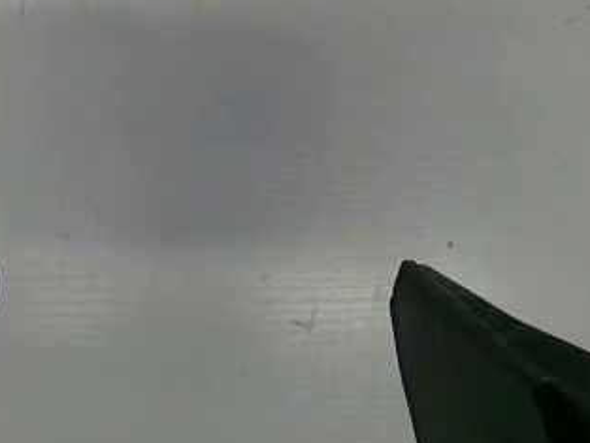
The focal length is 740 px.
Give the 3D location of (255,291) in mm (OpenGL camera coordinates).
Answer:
(-18, -30, -324)

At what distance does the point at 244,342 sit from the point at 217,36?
0.441ft

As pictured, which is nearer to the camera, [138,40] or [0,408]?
[138,40]

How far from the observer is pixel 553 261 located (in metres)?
0.364

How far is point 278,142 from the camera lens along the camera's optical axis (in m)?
0.303

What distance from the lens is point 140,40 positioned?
0.273 metres

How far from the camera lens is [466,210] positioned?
0.340m

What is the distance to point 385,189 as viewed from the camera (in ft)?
1.065

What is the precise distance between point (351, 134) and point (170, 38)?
0.280 feet

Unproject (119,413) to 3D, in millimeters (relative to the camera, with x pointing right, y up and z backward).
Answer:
(-78, -85, -327)

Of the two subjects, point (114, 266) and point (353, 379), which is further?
point (353, 379)

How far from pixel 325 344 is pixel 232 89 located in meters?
0.126

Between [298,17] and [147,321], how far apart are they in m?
0.141

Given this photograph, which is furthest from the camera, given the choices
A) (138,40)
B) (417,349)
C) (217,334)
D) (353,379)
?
(353,379)

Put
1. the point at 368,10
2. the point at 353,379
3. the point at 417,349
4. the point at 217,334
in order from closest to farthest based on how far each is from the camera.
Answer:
1. the point at 417,349
2. the point at 368,10
3. the point at 217,334
4. the point at 353,379

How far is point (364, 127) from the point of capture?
1.023 ft

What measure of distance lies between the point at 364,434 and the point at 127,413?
0.117 m

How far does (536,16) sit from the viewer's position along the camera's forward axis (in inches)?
12.47

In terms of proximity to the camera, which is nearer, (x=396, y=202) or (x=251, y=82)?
(x=251, y=82)

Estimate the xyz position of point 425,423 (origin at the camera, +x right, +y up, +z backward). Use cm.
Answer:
(2.2, -3.4, -13.0)

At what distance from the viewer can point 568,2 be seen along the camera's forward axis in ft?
1.046

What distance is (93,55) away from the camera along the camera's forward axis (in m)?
0.269

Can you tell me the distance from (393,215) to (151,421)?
0.142 meters
